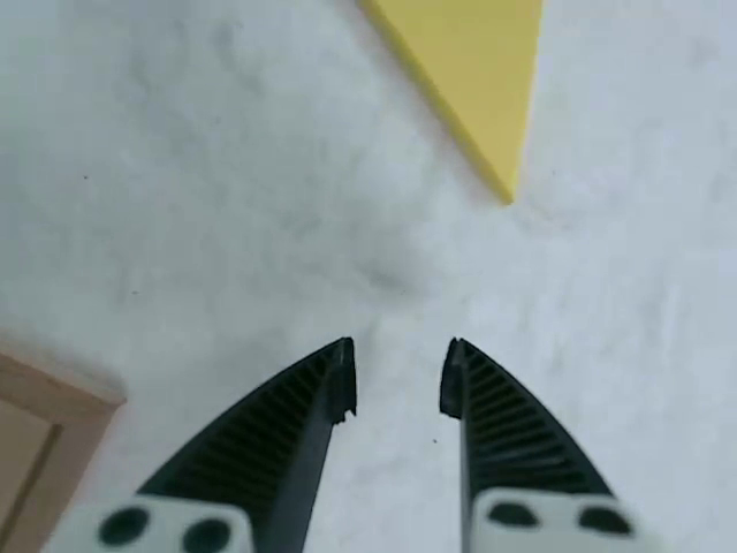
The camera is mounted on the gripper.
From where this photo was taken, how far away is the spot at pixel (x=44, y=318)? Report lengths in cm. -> 13.3 cm
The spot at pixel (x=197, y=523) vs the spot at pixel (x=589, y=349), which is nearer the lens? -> the spot at pixel (x=197, y=523)
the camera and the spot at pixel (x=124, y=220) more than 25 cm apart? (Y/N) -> N
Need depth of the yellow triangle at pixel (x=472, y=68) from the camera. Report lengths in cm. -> 14.2 cm
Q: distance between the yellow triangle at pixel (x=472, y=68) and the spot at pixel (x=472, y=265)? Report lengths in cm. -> 5.4 cm
